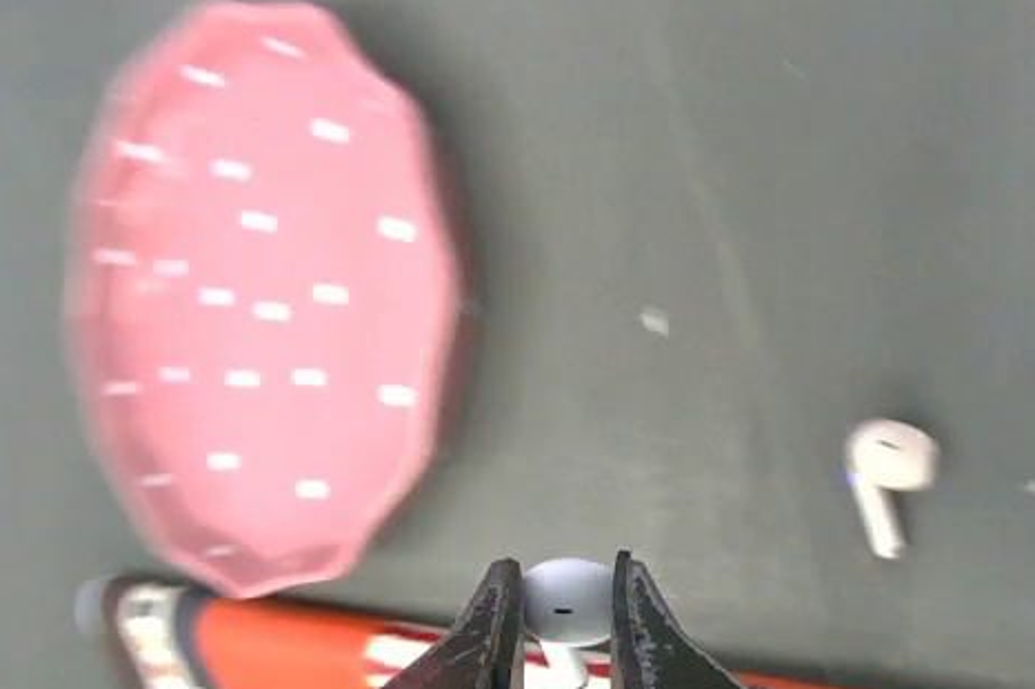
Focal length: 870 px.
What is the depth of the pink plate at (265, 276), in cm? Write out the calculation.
Actual size: about 19.3 cm
Opposite edges: (263, 5), (263, 592)
Size in pixels = 592 - 5 = 587 px
Distance = focal length * actual size / size in pixels = 870 * 19.3 / 587 = 28.6 cm
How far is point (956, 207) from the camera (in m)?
0.19
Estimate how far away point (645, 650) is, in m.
0.10
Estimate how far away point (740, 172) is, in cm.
21.8
